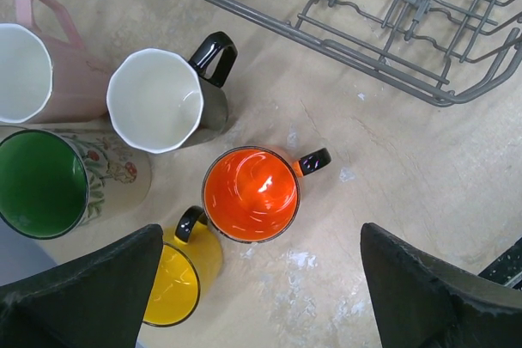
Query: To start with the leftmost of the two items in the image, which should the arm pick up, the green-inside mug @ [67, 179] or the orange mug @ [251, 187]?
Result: the green-inside mug
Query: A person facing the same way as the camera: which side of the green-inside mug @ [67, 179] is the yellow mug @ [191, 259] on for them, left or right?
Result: right
